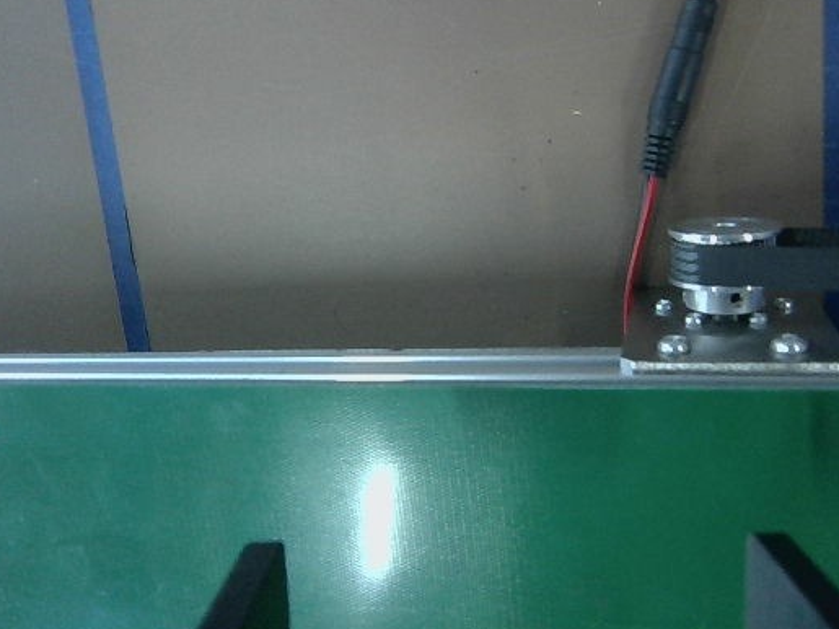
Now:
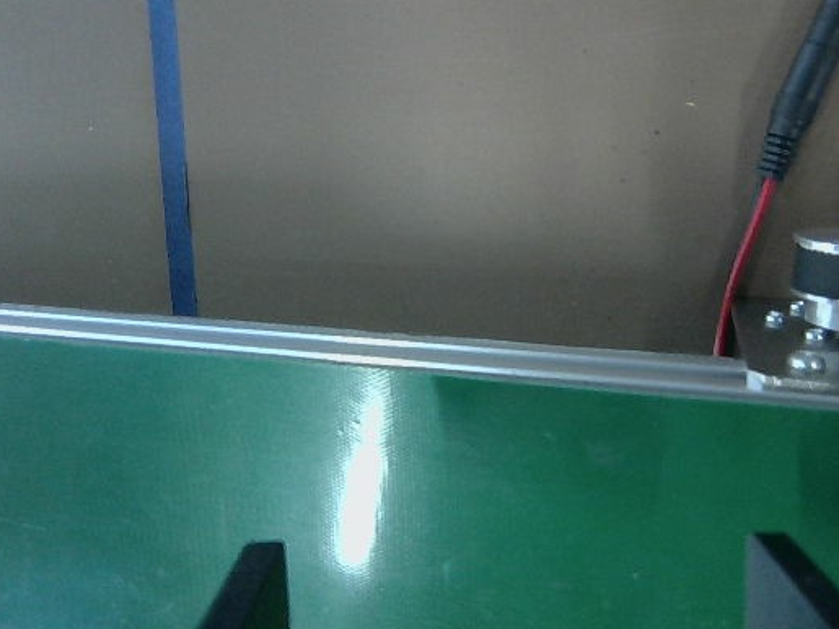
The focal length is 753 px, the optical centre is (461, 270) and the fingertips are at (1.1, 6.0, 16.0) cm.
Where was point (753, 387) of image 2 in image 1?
[625, 372]
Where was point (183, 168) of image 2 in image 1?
[123, 210]
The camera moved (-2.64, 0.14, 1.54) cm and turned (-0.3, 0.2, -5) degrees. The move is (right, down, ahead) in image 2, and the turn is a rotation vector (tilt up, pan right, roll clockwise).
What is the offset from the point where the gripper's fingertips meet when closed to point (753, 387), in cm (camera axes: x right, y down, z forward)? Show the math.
Match in image 1: (625, 372)
Lens distortion: small
With the camera's turn undone = (625, 372) rotated by (0.3, -0.2, 5) degrees = (613, 382)
Disparity in x = 613 − 753 = -140 px
Pixels from centre = 613 − 461 = 152 px
Depth = (focal length × move right − pixels from centre × move ahead) ÷ disparity = (753 × (-2.64) − 152 × 1.54) ÷ (-140) = (-1987.92 − 234.08) ÷ (-140) = -2222 ÷ (-140) = 15.9 cm
Right of the camera = (x − centre x) × depth ÷ focal length = (753 − 461) × 15.9 ÷ 753 = 6.2 cm
Down from the camera = (y − centre y) × depth ÷ focal length = (387 − 270) × 15.9 ÷ 753 = 2.5 cm
From the fingertips = (right, down, depth) − fingertips = (6.2, 2.5, 15.9) − (1.1, 6.0, 16.0) = (5.1, -3.5, -0.1) cm
Is that point where the fingertips would close? no
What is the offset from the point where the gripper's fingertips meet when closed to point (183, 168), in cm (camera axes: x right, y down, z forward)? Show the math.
Match in image 1: (123, 210)
Lens distortion: small
With the camera's turn undone = (123, 210) rotated by (0.3, -0.2, 5) degrees = (126, 177)
Disparity in x = 126 − 183 = -57 px
Pixels from centre = 126 − 461 = -335 px
Depth = (focal length × move right − pixels from centre × move ahead) ÷ disparity = (753 × (-2.64) − (-335) × 1.54) ÷ (-57) = (-1987.92 − (-515.9)) ÷ (-57) = -1472.02 ÷ (-57) = 25.8 cm
Right of the camera = (x − centre x) × depth ÷ focal length = (183 − 461) × 25.8 ÷ 753 = -9.5 cm
Down from the camera = (y − centre y) × depth ÷ focal length = (168 − 270) × 25.8 ÷ 753 = -3.5 cm
From the fingertips = (right, down, depth) − fingertips = (-9.5, -3.5, 25.8) − (1.1, 6.0, 16.0) = (-10.6, -9.5, 9.8) cm
Is that point where the fingertips would close? no
